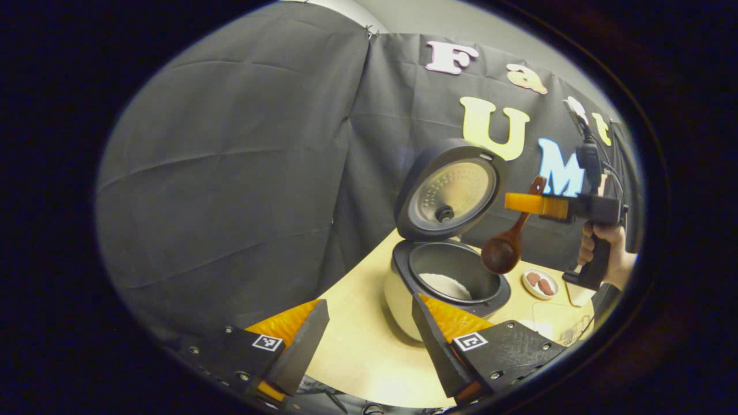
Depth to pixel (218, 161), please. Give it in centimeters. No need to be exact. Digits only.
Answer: 44
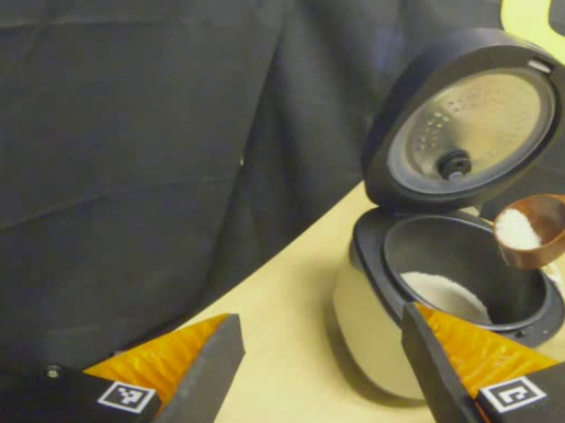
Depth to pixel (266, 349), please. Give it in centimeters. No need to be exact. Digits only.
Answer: 44
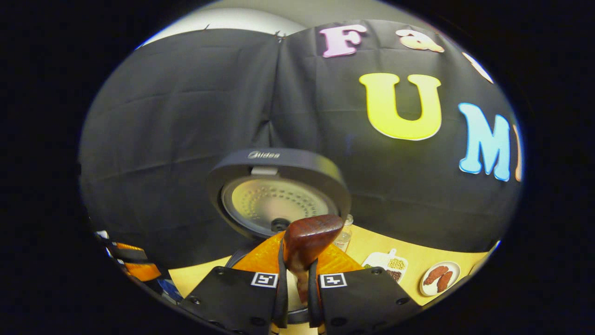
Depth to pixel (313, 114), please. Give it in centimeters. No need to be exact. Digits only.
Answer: 75
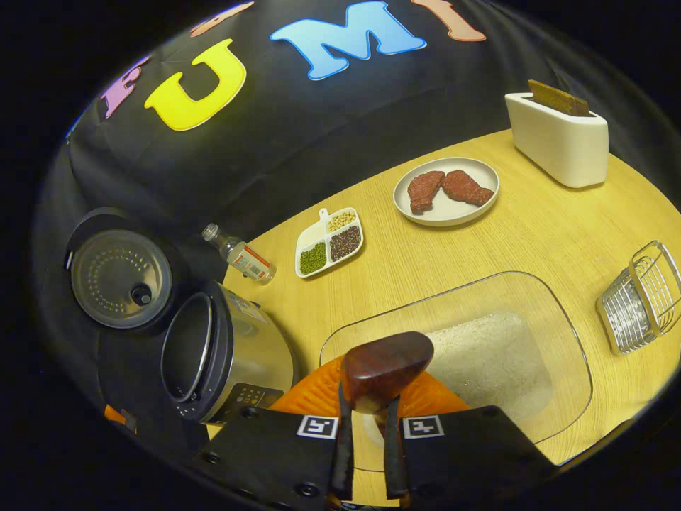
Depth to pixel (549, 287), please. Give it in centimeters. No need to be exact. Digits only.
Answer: 18
